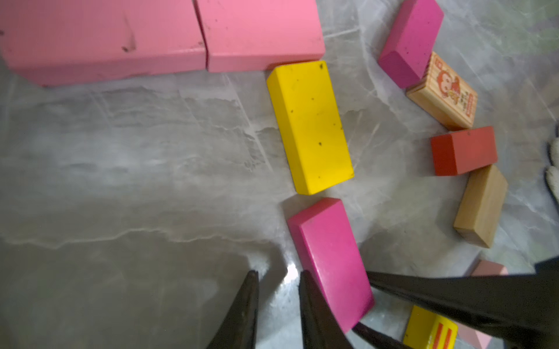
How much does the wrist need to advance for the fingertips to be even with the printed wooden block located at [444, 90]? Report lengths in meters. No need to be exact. Around 0.09 meters forward.
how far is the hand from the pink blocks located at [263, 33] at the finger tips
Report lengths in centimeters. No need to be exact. Around 11 centimeters, I'd say.
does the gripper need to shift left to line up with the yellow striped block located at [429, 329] No.
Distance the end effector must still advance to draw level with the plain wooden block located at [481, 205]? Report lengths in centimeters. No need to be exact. 7 centimeters more.
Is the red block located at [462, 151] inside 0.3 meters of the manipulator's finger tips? Yes.
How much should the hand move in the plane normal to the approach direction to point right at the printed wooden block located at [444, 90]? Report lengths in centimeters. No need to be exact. To center the printed wooden block located at [444, 90] on the tool axis, the gripper moves 12 centimeters right and 7 centimeters up.
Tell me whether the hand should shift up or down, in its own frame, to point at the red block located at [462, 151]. In gripper coordinates, pointing straight at the red block located at [462, 151] requires the gripper to move up.
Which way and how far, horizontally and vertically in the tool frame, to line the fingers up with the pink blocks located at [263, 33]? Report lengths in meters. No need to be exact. Aligning the claw with the pink blocks located at [263, 33] in gripper coordinates takes 0.01 meters left and 0.10 meters up.
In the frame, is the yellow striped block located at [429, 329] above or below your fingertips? The yellow striped block located at [429, 329] appears below the fingertips in the frame.
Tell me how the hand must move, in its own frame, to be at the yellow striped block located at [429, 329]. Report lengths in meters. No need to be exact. In the gripper's own frame, the offset from the fingertips to the yellow striped block located at [429, 329] is 0.10 meters right, 0.06 meters down and 0.01 meters forward.
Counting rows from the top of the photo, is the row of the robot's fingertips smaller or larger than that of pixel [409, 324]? The row number is smaller for the robot's fingertips.
